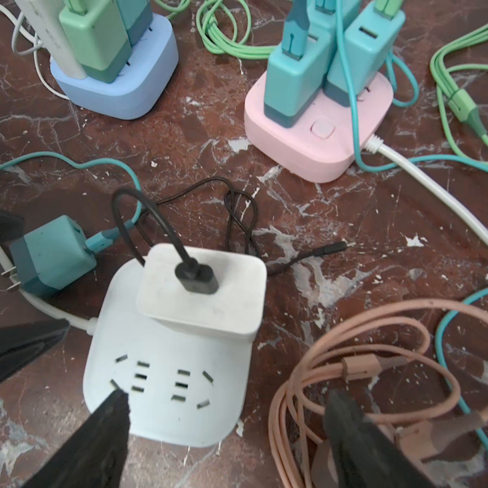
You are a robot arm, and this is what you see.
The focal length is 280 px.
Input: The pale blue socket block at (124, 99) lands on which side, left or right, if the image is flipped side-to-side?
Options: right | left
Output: right
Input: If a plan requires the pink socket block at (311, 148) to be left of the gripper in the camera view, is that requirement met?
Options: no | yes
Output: no
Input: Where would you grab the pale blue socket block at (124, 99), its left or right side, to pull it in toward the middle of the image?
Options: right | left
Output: right
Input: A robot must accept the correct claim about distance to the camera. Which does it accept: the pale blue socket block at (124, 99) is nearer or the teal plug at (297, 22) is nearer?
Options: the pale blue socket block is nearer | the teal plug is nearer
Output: the teal plug is nearer
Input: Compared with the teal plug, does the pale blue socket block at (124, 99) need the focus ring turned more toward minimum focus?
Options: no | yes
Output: no
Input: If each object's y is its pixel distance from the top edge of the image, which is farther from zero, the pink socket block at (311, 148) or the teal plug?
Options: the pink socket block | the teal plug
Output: the pink socket block
